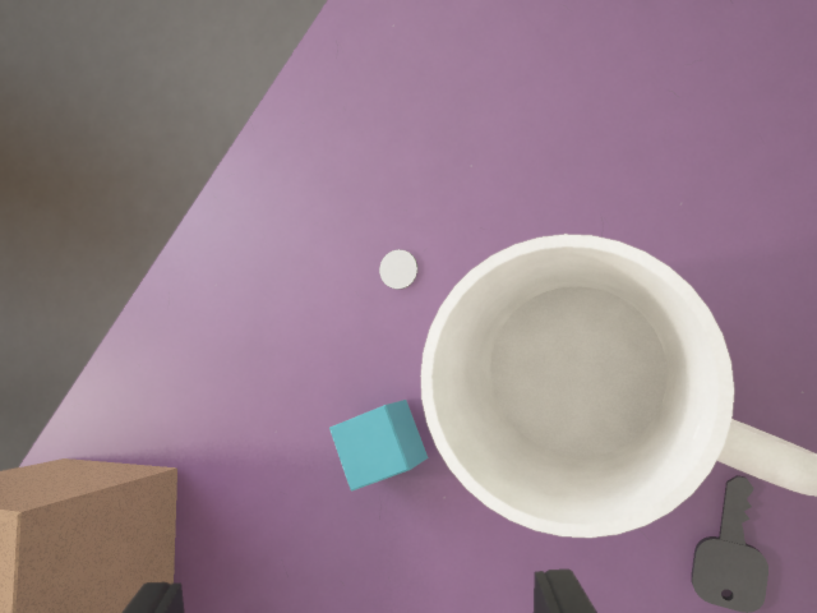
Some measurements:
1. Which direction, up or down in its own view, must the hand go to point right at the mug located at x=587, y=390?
The gripper should go up.
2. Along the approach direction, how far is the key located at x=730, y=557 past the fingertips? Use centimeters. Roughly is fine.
Estimated 6 cm.
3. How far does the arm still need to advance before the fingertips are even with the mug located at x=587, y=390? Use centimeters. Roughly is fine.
9 cm more.
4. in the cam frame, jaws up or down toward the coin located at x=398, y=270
Looks like up.
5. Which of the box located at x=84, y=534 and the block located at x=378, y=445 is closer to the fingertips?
It's the block.
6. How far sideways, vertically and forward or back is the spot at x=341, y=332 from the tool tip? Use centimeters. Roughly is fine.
2 cm left, 3 cm up and 14 cm forward from the fingertips.
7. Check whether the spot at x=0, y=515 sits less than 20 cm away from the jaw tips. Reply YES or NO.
YES
